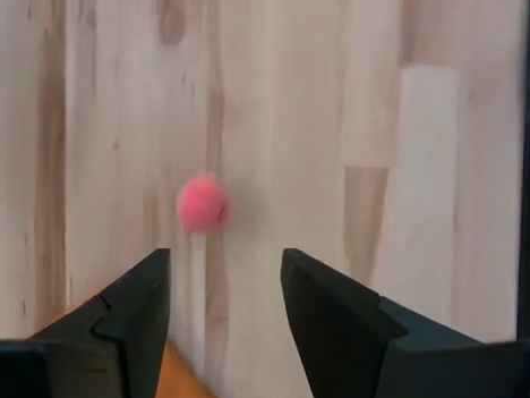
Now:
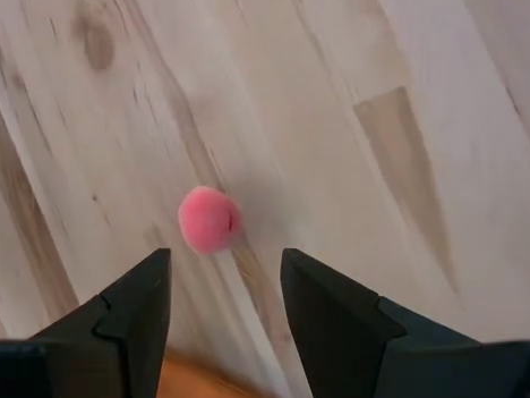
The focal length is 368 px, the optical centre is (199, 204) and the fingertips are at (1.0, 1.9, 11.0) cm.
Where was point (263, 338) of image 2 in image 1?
[201, 316]
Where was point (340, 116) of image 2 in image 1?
[332, 169]
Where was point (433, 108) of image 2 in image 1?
[401, 194]
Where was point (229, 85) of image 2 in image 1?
[261, 104]
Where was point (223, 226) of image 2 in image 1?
[214, 215]
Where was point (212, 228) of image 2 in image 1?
[204, 213]
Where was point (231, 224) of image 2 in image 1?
[221, 215]
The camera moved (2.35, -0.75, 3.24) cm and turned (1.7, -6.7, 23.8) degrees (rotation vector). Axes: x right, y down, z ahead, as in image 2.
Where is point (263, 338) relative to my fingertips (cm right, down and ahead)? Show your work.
Match in image 1: (201, 316)
Lens distortion: small
Corrected for the turn = (201, 316) rotated by (-1.7, 6.7, -23.8) degrees = (292, 310)
Disparity in x = 292 - 263 = 29 px
Pixels from centre = 292 - 199 = 93 px
Depth = (focal length * move right - pixels from centre * move ahead) / disparity = (368 * 2.35 - 93 * 3.24) / 29 = (864.8 - 301.32) / 29 = 563.48 / 29 = 19.4 cm
Right of the camera = (x - centre x) * depth / focal length = (263 - 199) * 19.4 / 368 = 3.4 cm
Down from the camera = (y - centre y) * depth / focal length = (338 - 204) * 19.4 / 368 = 7.1 cm
Offset = (right, down, depth) - fingertips = (3.4, 7.1, 19.4) - (1.0, 1.9, 11.0) = (2.4, 5.2, 8.4) cm
Between the fingers? no
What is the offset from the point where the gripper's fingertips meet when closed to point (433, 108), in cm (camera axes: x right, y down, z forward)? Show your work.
Match in image 1: (401, 194)
Lens distortion: small
Corrected for the turn = (401, 194) rotated by (-1.7, 6.7, -23.8) degrees = (438, 109)
Disparity in x = 438 - 433 = 5 px, too small to triangulate
Depth: about 20.4 cm
Right of the camera: about 13.1 cm
Down from the camera: about -5.4 cm
Offset = (right, down, depth) - fingertips = (13.1, -5.4, 20.4) - (1.0, 1.9, 11.0) = (12.1, -7.3, 9.4) cm
Between the fingers? no
